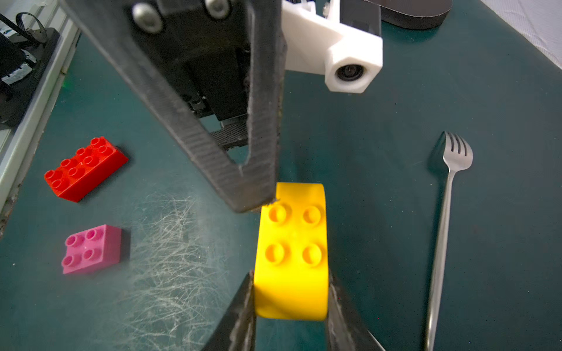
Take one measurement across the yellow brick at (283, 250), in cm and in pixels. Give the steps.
Physical span ≈ 3.1 cm
Endpoints: (257, 250), (327, 252)
Apparent span = √((327 − 257)² + (252 − 250)²) = 70 px
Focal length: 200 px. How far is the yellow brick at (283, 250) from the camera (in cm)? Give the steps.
Depth = focal length × physical span / apparent span = 200 × 3.1 / 70 = 8.9 cm
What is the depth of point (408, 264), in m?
0.182
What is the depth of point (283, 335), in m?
0.160
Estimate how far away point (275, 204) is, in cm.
9.6
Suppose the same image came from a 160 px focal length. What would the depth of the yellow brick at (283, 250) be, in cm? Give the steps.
Depth = focal length × physical span / apparent span = 160 × 3.1 / 70 = 7.1 cm
